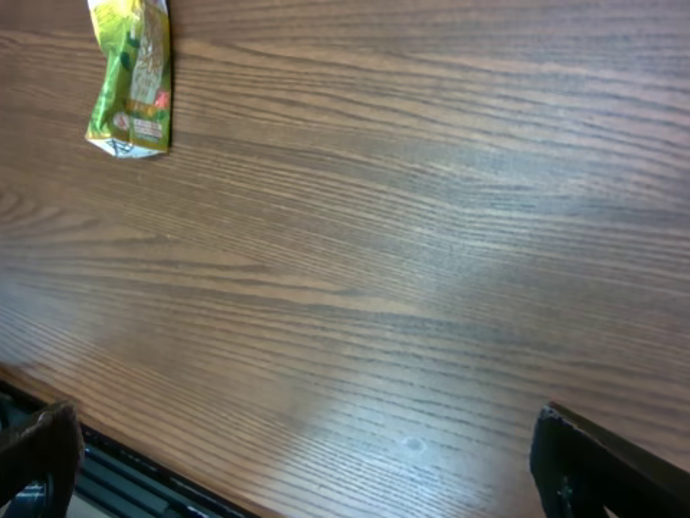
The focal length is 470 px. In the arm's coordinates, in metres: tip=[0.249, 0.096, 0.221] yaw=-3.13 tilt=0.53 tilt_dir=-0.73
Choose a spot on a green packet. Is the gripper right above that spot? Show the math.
Green packet: pixel (130, 117)
Where the gripper would land: (443, 283)
Offset right in the picture ~ -0.233 m
Offset up in the picture ~ 0.119 m
Picture right, in the arm's axes = (cos(yaw), sin(yaw)) = (cos(-3.13), sin(-3.13)) = (-1.000, -0.012)
Picture up, in the arm's axes = (-sin(yaw), cos(yaw)) = (0.012, -1.000)
Move = offset right * picture right + offset up * picture up = -0.233 * (-1.000, -0.012) + 0.119 * (0.012, -1.000) = (0.234, -0.116) m
Goal = tip + move = (0.249, 0.096) + (0.234, -0.116) = (0.483, -0.020) m
Length of the move = sqrt(0.234**2 + (-0.116)**2) = 0.261 m
Lined up (within 0.02 m)? 0.261 >= 0.02, so no
